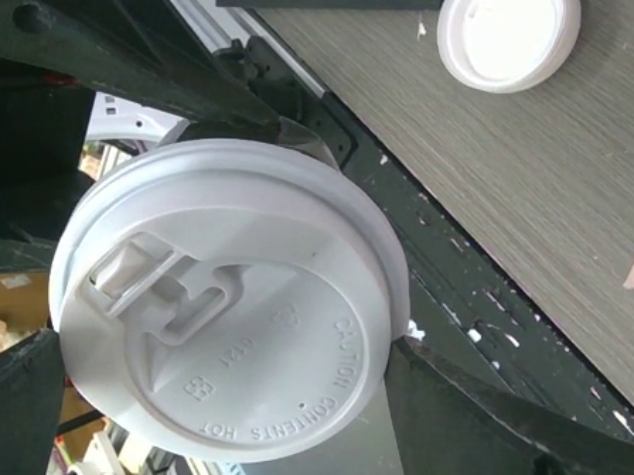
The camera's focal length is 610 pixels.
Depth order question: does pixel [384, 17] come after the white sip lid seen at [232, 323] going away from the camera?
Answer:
yes
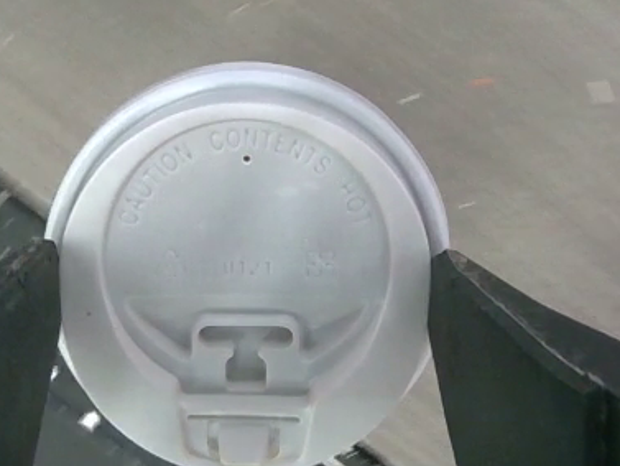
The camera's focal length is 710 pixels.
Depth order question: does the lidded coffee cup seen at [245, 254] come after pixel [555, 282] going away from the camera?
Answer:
no
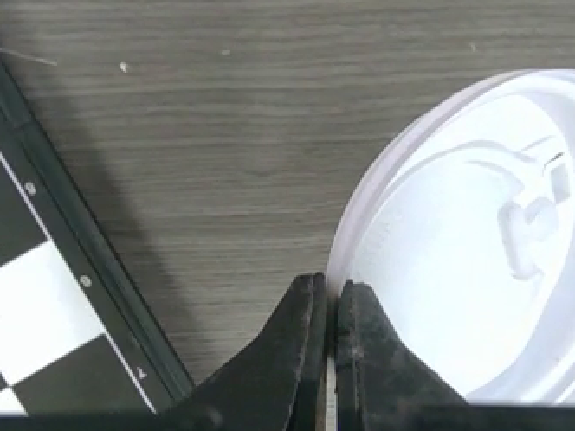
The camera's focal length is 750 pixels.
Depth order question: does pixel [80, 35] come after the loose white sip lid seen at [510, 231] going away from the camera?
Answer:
yes
